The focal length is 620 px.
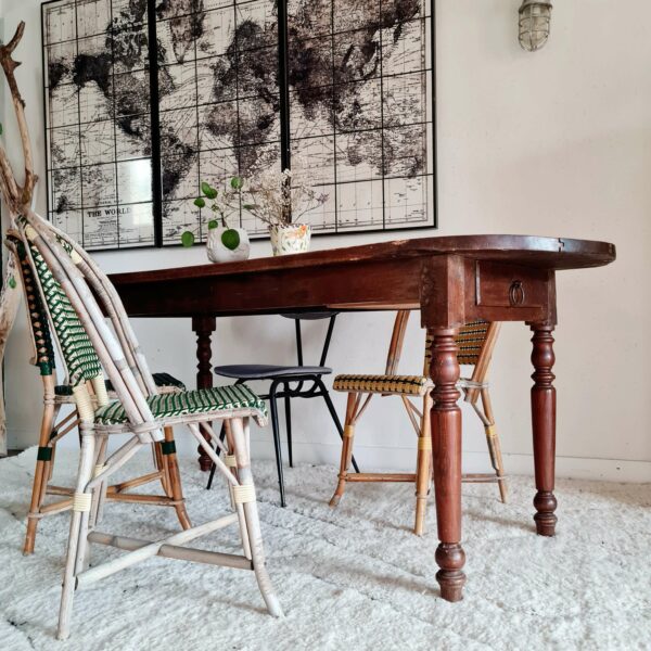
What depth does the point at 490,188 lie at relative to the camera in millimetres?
2732

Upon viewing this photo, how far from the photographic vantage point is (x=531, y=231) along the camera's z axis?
2.67 m

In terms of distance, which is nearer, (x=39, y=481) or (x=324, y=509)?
(x=39, y=481)

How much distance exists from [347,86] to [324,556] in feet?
7.02

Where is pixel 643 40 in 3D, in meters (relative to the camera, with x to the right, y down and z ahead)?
(1.29, -1.15, 2.52)

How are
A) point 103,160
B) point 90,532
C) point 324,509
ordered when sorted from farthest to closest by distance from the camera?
point 103,160 → point 324,509 → point 90,532

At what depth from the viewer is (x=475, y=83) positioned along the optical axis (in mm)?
2746

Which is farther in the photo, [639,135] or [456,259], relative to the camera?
[639,135]

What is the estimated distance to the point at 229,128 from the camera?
3.15m

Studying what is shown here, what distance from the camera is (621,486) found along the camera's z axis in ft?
8.07

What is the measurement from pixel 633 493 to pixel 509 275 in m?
1.26

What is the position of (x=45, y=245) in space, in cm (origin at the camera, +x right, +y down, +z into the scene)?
(-59, -17, 130)

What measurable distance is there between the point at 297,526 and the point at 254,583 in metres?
0.47

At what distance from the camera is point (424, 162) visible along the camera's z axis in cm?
281

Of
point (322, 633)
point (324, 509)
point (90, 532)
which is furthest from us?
point (324, 509)

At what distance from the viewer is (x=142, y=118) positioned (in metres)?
3.35

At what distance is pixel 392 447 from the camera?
2.91 m

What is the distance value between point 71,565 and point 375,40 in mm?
2518

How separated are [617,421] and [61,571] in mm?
2143

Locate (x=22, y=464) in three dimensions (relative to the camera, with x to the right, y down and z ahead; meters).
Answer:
(-1.48, 0.68, 3.03)

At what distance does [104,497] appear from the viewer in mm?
1874

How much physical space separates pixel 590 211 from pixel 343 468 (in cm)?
148

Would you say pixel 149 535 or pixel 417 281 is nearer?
pixel 417 281
